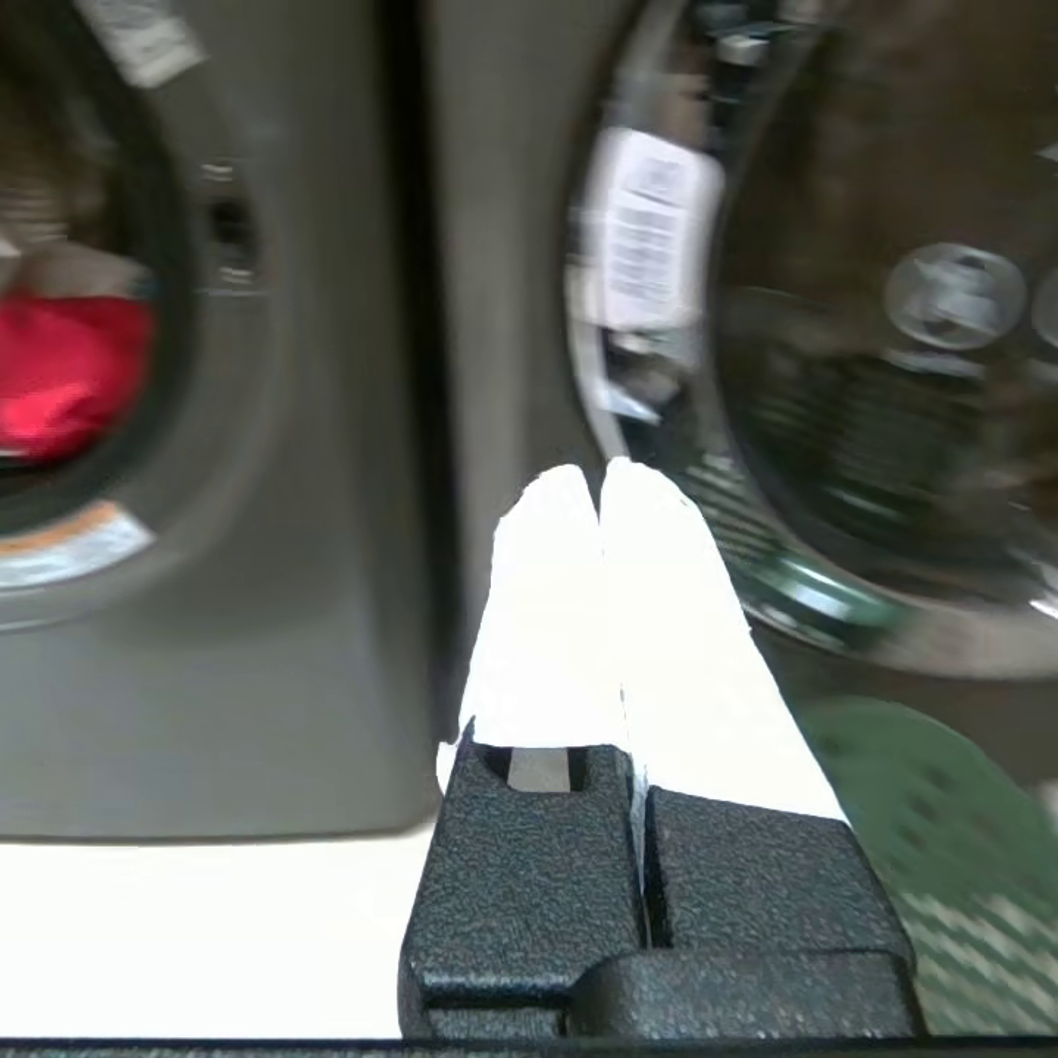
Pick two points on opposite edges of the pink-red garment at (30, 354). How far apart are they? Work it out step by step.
True span ≈ 11.4 cm
Edges: (10, 448), (42, 299)
Apparent span = sqrt((42 - 10)^2 + (448 - 299)^2) = 152 px
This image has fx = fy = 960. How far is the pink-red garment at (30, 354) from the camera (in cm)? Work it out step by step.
Depth = focal length * true span / apparent span = 960 * 11.4 / 152 = 72.0 cm
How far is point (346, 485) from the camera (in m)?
0.609
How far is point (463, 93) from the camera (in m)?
0.447
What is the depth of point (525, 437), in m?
0.557
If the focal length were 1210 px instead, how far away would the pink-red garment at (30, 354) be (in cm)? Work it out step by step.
Depth = focal length * true span / apparent span = 1210 * 11.4 / 152 = 90.8 cm
